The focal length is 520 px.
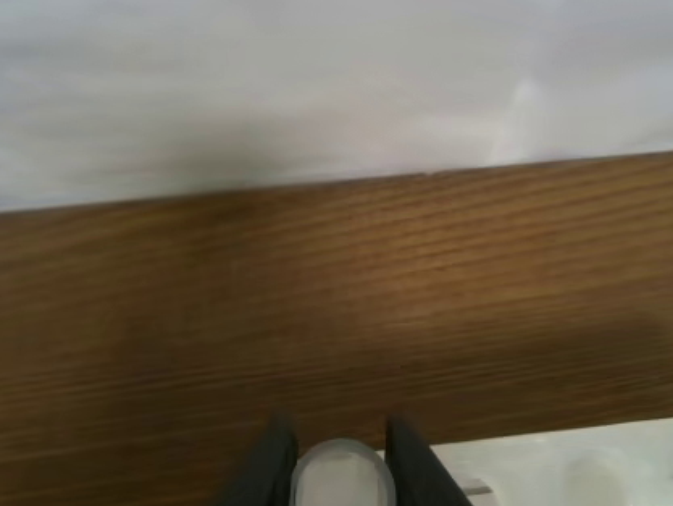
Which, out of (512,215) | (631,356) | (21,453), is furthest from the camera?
(512,215)

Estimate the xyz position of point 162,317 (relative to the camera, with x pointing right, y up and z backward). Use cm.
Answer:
(-8.1, -3.0, -24.4)

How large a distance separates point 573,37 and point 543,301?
11.9cm

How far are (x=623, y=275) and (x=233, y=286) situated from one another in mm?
193

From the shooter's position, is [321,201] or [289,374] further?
[321,201]

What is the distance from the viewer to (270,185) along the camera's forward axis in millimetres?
284

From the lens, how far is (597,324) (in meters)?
0.244

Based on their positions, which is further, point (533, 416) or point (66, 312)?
point (66, 312)

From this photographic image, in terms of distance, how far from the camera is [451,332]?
24.1 cm

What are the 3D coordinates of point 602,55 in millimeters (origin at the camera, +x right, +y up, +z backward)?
(121, 89, -235)

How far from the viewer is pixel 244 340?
0.783 feet

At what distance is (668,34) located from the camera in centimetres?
22.8

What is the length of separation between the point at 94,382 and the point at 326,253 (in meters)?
0.121

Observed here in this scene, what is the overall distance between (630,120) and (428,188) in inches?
4.39

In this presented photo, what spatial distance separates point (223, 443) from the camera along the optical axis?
215 millimetres

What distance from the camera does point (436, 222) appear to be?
274 millimetres

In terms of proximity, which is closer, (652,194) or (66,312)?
(66,312)

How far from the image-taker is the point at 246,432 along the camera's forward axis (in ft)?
0.712

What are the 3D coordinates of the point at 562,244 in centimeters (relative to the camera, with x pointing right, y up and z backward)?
(11.6, 0.4, -26.7)

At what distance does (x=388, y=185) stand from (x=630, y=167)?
0.460 ft

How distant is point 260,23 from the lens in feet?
0.658

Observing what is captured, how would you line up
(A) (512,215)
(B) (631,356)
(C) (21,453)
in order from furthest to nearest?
(A) (512,215) > (B) (631,356) > (C) (21,453)

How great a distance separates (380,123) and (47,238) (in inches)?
7.02
